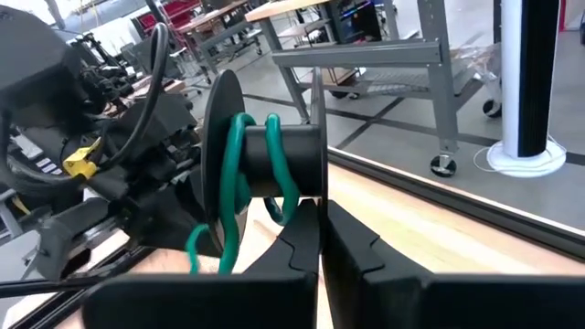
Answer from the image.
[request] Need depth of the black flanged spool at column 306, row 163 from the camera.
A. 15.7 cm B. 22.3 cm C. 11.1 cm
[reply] C.
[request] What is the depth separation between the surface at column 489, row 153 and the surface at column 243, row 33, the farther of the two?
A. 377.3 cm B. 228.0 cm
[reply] A.
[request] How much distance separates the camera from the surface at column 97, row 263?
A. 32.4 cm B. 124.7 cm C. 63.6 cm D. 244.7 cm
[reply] C.
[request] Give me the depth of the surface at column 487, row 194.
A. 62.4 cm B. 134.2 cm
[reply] B.
